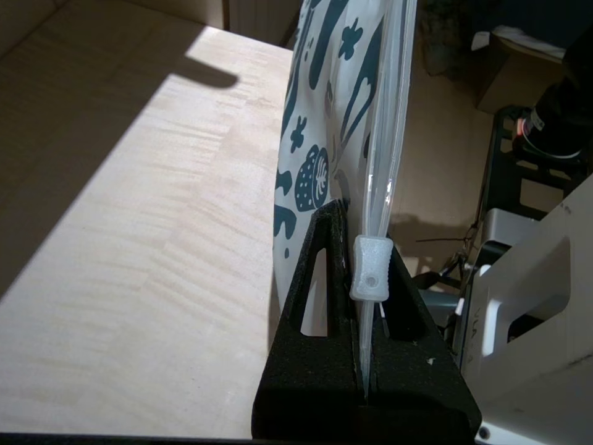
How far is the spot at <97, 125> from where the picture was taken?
Estimated at 0.351m.

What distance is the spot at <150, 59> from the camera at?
Roughly 0.399m from the viewpoint.

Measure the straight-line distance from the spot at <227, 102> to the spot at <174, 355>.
Around 0.232m, point to point.

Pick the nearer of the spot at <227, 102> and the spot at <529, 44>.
The nearer one is the spot at <227, 102>.

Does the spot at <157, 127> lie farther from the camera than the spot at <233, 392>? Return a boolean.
True

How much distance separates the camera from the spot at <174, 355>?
I'd say 0.259m.

